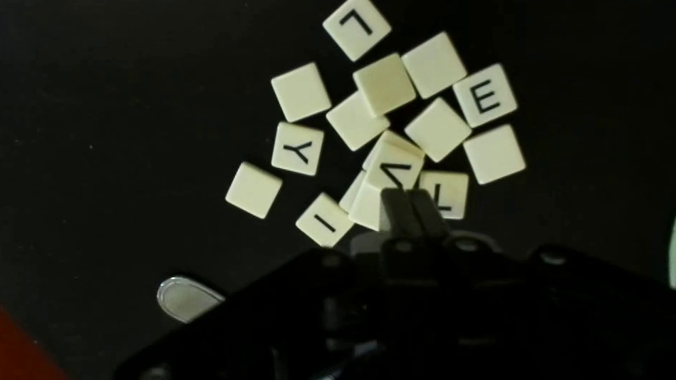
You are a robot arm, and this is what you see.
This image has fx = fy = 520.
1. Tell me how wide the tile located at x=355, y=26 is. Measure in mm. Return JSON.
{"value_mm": 19}
